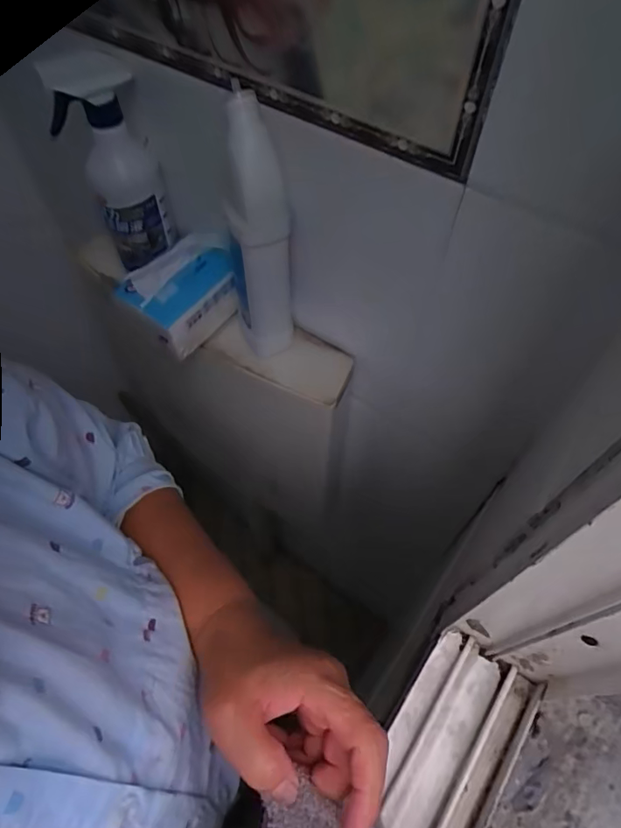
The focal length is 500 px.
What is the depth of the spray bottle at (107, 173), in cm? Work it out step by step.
Opposite edges: (74, 52), (138, 269)
Real size ≈ 22.7 cm
Apparent size = √((138 − 74)² + (269 − 52)²) = 226 px
Distance = focal length × real size / apparent size = 500 × 22.7 / 226 = 50.2 cm
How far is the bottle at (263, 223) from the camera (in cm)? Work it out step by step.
Opposite edges: (238, 88), (277, 354)
Real size ≈ 24.3 cm
Apparent size = √((277 − 238)² + (354 − 88)²) = 269 px
Distance = focal length × real size / apparent size = 500 × 24.3 / 269 = 45.2 cm
